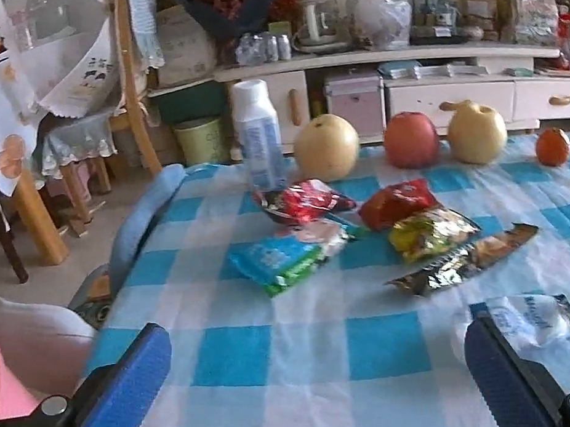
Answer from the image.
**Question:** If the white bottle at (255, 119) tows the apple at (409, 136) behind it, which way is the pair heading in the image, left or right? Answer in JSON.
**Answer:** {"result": "left"}

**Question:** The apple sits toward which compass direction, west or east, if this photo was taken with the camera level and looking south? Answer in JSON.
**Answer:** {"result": "west"}

